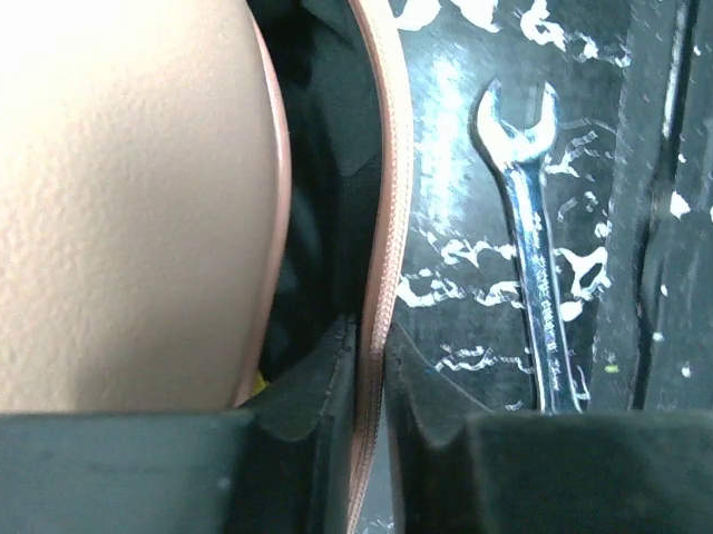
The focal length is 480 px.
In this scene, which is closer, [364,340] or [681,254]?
[364,340]

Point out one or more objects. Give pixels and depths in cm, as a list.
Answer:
- shell [81, 200]: 10.3 cm
- loose pink zipper strip [388, 223]: 11.6 cm

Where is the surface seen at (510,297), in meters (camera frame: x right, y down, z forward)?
(0.082, 0.016, 0.252)

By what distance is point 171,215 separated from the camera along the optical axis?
11.6 centimetres

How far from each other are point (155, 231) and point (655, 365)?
0.906 ft

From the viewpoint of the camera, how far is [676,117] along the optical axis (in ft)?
0.81

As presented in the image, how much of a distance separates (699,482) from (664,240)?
27.2 cm

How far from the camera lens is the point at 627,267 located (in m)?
0.26

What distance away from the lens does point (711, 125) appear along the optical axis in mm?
246

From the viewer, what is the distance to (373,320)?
0.388 feet

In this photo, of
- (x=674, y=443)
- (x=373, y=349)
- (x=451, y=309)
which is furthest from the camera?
(x=451, y=309)

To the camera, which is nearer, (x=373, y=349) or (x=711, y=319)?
(x=373, y=349)

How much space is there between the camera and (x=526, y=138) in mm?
236

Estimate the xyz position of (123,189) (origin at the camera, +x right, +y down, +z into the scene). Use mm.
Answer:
(-52, -17, 109)

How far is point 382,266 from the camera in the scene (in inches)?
4.61

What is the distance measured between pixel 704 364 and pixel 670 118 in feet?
0.47

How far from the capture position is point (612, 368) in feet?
0.88

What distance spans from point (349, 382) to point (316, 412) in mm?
28
